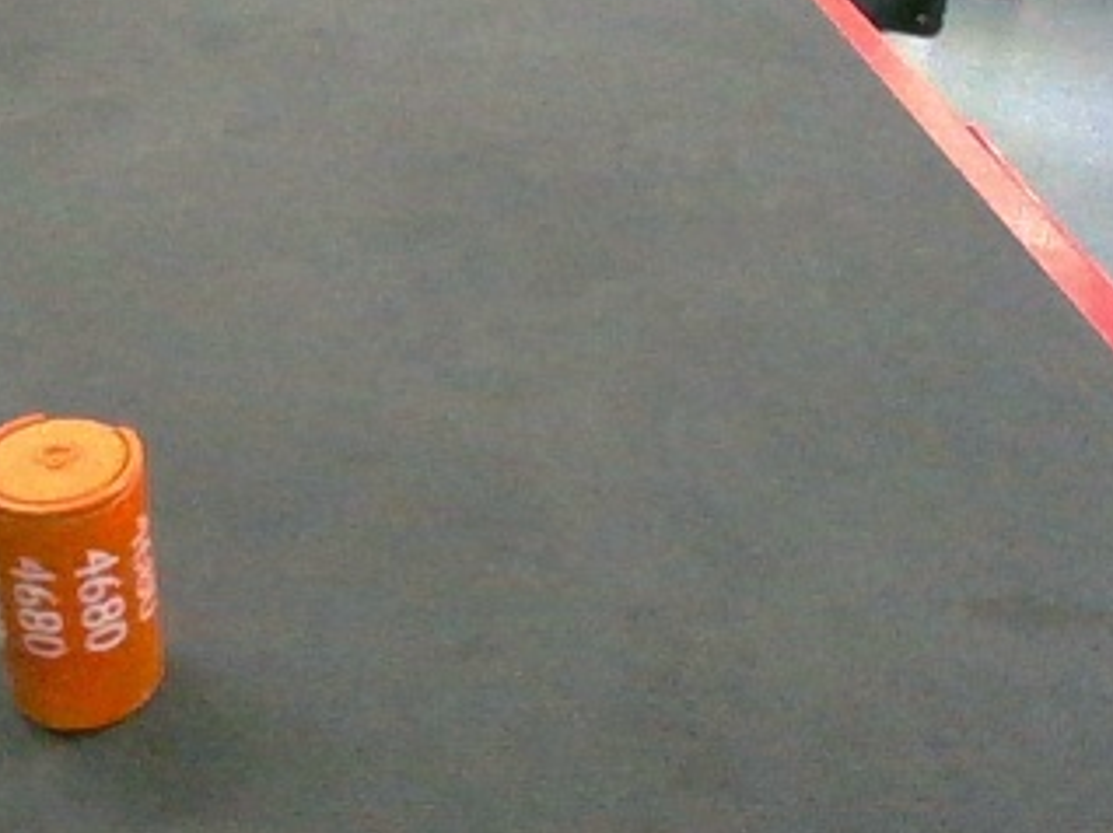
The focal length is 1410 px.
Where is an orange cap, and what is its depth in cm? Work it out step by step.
Position in the image: (64, 568)
Endpoints: (50, 418), (89, 731)
Span in pixels = sqrt((89 - 50)**2 + (731 - 418)**2) = 315 px
Actual span ~ 9.1 cm
Distance from the camera = focal length * actual span / span in pixels = 1410 * 9.1 / 315 = 40.7 cm
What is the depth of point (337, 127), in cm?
85.0
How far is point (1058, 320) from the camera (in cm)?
64.8
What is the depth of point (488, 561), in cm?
48.0
